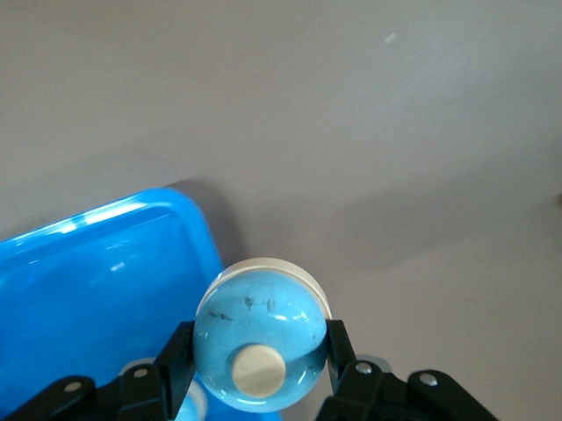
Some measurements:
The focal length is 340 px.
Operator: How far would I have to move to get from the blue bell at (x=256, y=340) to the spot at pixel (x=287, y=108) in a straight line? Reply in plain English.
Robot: Approximately 20cm.
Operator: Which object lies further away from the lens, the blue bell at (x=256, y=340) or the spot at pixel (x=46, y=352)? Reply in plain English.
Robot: Looks like the spot at pixel (x=46, y=352).
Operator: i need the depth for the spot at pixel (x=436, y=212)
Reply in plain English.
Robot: Somewhere near 29cm.
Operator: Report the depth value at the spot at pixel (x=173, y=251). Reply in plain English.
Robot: Looks like 29cm.
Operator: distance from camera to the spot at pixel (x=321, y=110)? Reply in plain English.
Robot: Somewhere near 28cm.
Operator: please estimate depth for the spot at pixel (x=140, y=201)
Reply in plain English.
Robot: 26cm from the camera.
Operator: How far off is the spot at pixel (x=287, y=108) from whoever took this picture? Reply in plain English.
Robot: Roughly 28cm.
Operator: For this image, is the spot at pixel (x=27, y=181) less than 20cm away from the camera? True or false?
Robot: False.
